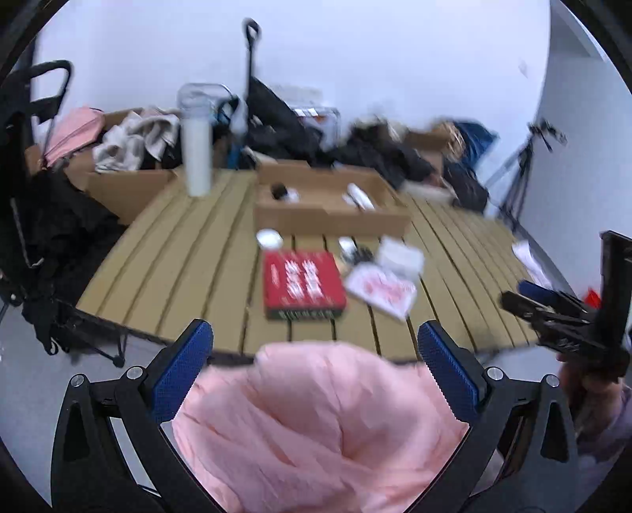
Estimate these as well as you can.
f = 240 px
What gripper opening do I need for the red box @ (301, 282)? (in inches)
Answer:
4.2 inches
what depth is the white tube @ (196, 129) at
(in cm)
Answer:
40.6 centimetres
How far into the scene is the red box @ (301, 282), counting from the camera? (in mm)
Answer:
326 millimetres
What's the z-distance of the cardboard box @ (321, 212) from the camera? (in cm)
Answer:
42.3 centimetres
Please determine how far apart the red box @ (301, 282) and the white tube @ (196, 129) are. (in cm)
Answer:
37.2 centimetres
